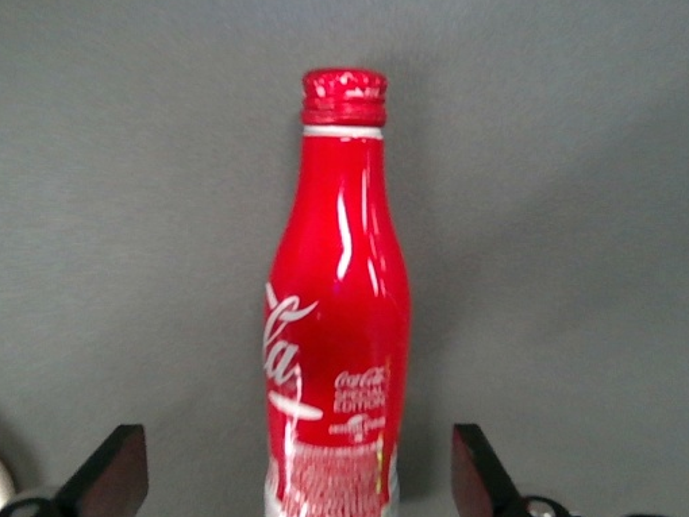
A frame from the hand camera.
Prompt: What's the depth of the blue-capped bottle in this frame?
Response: I can't answer that: there isn't a blue-capped bottle in the photo.

Prompt: Give me the range from the camera to the red cap.
Response: 6.2 inches

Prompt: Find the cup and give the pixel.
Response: No cup in view, so I can't say.

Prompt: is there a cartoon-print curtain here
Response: No

